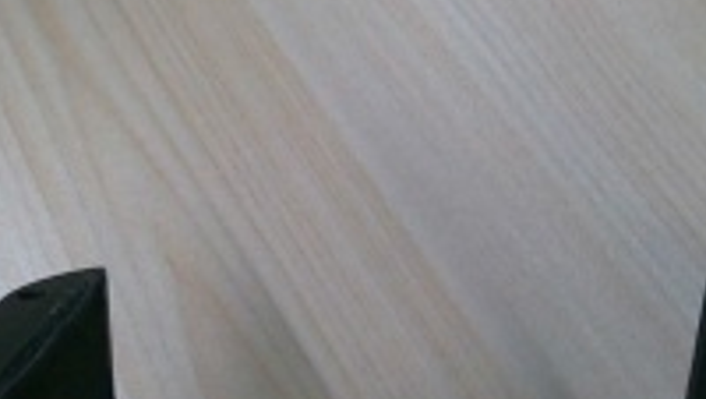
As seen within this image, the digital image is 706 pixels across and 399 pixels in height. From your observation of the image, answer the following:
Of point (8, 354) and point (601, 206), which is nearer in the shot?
point (8, 354)

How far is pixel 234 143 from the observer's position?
0.152 meters

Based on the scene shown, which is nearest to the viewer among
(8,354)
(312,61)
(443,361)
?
(8,354)

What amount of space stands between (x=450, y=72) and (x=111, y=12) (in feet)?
0.240

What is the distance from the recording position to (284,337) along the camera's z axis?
137mm

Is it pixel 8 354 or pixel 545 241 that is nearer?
pixel 8 354

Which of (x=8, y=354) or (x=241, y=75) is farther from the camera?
(x=241, y=75)

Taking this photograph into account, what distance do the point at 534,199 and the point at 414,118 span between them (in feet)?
0.091

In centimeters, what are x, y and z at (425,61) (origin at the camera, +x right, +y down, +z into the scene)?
(1.4, -2.7, 15.5)

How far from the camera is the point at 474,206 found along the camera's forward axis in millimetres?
143

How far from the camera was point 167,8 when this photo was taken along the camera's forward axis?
164 millimetres

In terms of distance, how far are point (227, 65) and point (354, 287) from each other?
0.177 feet

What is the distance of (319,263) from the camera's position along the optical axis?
0.464 ft

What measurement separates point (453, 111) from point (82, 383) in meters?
0.091

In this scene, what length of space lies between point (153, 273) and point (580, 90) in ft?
0.291

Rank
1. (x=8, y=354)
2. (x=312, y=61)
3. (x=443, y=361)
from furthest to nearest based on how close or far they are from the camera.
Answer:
(x=312, y=61) > (x=443, y=361) > (x=8, y=354)

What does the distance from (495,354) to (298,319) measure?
0.035 metres

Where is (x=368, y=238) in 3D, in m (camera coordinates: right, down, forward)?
(0.003, 0.007, 0.142)

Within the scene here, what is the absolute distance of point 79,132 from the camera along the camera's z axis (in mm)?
155

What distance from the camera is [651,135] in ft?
0.479

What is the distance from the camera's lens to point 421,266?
140 millimetres

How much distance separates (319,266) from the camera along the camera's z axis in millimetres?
141

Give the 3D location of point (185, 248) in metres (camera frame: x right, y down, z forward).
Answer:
(-0.032, 0.009, 0.144)
